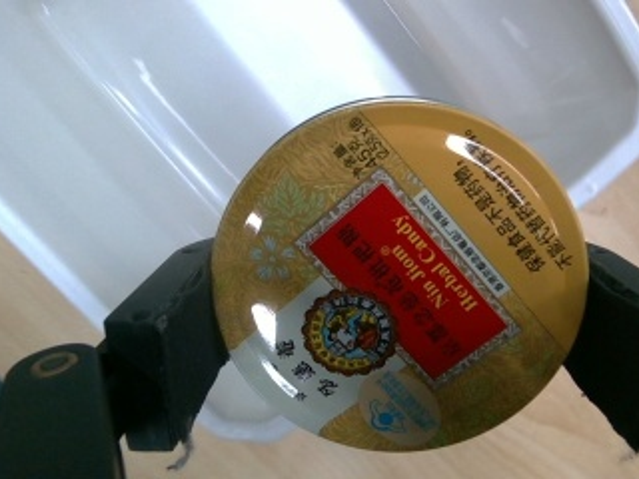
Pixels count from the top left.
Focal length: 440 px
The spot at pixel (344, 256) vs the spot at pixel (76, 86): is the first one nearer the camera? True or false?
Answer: True
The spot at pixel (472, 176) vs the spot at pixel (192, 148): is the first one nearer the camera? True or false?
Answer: True
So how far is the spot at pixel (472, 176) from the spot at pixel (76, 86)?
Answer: 0.254 m
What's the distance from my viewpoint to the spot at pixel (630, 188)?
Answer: 0.245 m
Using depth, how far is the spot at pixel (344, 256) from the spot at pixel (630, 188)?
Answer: 0.257 m
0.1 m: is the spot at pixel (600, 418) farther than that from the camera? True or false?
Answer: True
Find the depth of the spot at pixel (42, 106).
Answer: 0.251 m
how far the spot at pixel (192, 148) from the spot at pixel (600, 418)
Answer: 0.308 m
